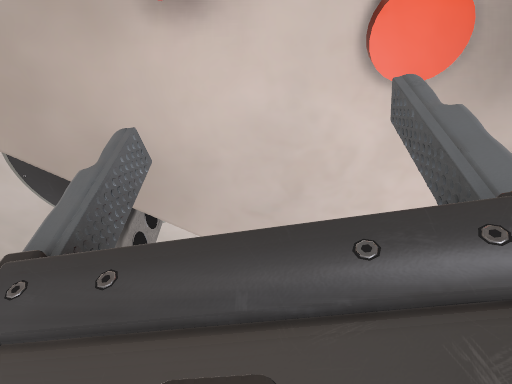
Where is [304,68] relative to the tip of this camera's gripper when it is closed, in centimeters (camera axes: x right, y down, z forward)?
(2.6, -4.1, 4.7)

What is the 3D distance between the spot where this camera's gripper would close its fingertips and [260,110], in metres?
0.068

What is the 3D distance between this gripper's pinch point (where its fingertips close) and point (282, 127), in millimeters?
75

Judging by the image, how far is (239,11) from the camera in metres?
0.178

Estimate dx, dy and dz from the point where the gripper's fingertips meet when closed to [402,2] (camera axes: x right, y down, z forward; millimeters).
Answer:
(70, -63, 16)

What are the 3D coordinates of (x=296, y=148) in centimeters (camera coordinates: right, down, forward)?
(2.8, -3.0, 23.2)

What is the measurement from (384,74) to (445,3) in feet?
0.136

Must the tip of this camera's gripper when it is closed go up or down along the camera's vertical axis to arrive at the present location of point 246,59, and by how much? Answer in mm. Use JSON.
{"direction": "up", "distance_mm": 46}

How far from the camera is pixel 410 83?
12.6cm

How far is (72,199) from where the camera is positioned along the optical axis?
0.380ft

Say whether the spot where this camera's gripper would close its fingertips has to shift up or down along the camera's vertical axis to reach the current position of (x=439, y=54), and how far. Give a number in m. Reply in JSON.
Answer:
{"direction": "up", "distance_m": 0.044}

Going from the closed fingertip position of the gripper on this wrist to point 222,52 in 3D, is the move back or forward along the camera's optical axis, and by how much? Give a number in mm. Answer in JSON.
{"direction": "forward", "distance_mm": 42}

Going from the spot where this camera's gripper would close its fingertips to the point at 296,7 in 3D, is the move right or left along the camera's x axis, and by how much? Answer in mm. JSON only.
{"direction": "right", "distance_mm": 19}

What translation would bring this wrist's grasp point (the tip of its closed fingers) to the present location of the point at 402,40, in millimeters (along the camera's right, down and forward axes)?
(75, -49, 28)

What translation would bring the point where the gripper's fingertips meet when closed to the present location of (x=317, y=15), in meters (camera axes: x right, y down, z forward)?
(0.030, -0.063, 0.028)

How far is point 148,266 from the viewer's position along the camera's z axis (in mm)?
67

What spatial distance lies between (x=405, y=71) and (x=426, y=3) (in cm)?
3.4

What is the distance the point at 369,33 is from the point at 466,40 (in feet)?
0.166

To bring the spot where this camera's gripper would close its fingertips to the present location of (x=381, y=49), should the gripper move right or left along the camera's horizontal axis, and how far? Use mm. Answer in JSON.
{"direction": "right", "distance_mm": 65}

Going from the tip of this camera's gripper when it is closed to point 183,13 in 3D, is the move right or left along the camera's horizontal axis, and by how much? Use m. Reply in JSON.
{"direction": "left", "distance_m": 0.041}
